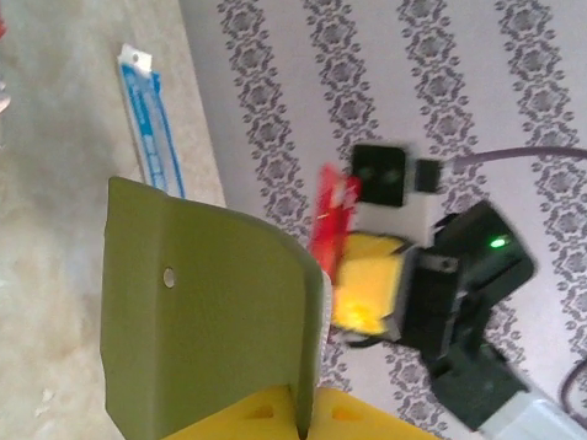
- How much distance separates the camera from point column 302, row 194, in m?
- The camera is 0.760 m from point column 302, row 194.
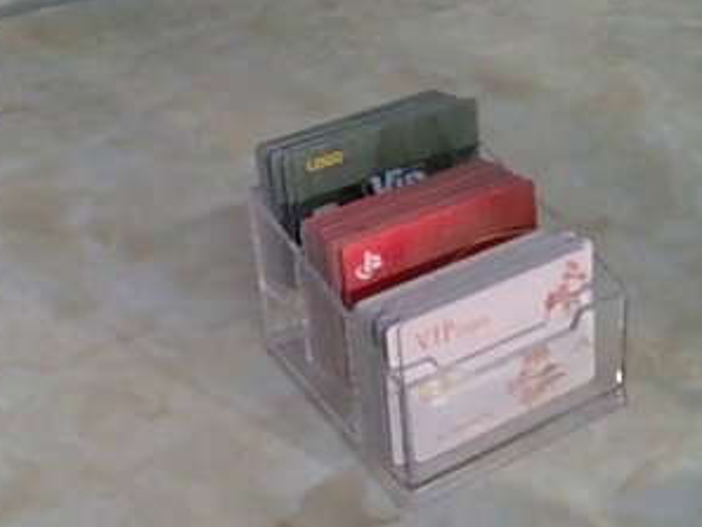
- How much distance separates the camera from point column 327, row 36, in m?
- The camera is 0.597 m from point column 327, row 36.
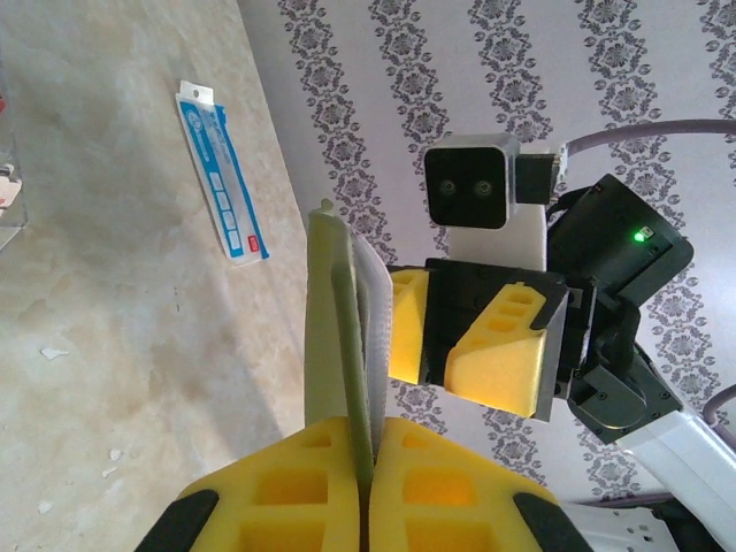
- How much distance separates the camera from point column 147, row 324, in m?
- The camera is 0.323 m from point column 147, row 324.
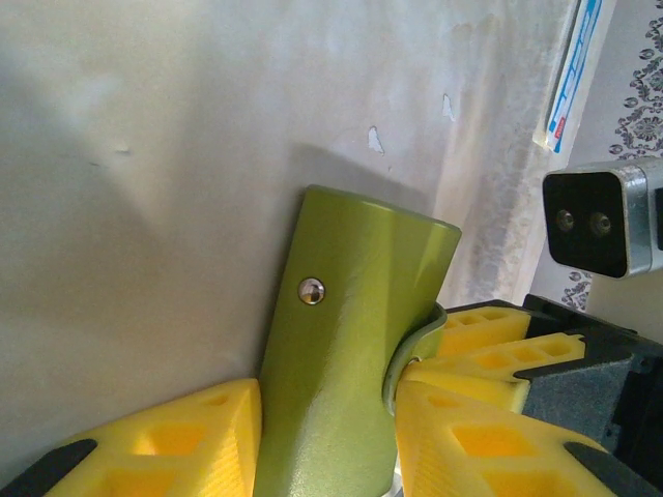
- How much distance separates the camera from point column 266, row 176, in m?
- The camera is 0.084 m from point column 266, row 176.
